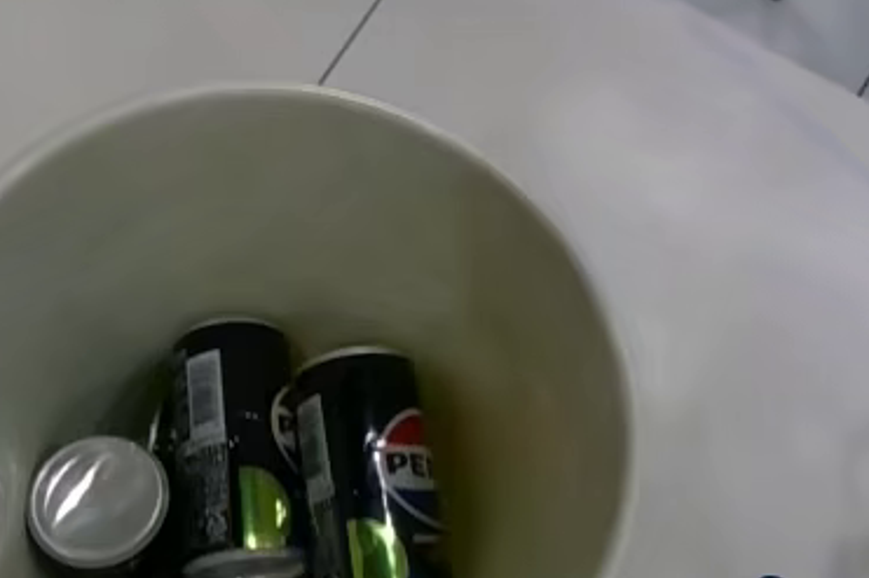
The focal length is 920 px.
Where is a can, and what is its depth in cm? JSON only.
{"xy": [378, 523], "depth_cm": 31.6}
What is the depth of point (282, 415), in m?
0.355
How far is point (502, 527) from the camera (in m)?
0.332
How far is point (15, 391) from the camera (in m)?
0.302
